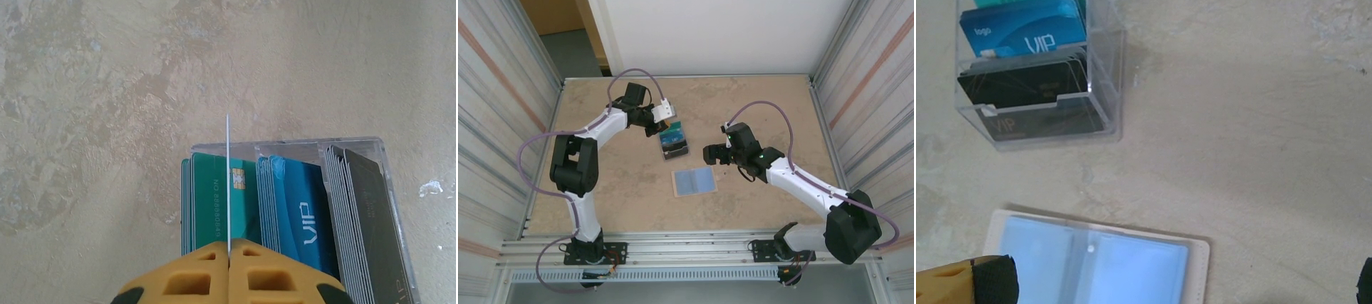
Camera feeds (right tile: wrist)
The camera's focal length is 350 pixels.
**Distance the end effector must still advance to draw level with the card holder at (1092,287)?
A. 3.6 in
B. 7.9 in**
A.

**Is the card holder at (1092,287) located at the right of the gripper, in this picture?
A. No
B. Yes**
A.

